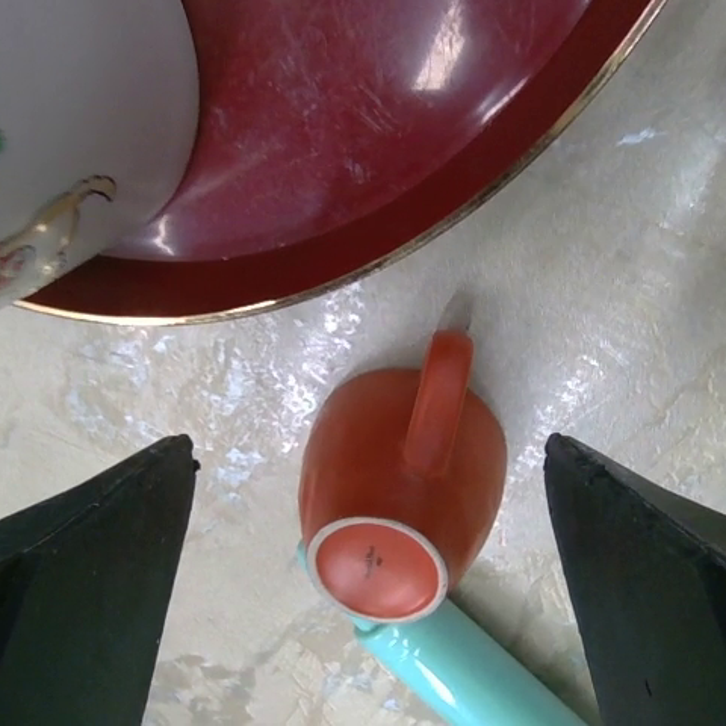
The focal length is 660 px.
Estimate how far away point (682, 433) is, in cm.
19.6
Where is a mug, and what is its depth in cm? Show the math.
Pixel: (403, 452)
Endpoints: (382, 622), (418, 371)
Apparent size = √((418 - 382)² + (622 - 371)²) = 254 px
True size ≈ 7.1 cm
Distance = focal length · true size / apparent size = 660 · 7.1 / 254 = 18.4 cm
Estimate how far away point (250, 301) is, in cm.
17.8
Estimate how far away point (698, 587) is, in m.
0.079
